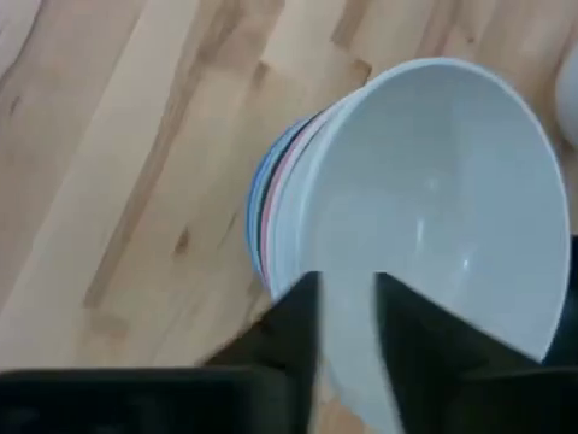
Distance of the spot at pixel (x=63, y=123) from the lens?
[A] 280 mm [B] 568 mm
A
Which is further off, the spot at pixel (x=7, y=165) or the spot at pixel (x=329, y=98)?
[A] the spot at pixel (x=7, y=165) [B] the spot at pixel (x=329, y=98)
B
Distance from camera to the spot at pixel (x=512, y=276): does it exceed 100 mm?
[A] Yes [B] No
A
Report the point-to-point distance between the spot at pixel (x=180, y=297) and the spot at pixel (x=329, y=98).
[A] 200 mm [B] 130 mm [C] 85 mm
A
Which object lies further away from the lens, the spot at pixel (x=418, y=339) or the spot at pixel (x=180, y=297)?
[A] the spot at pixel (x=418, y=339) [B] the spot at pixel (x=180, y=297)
B
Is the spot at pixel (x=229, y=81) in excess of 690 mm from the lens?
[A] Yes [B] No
B
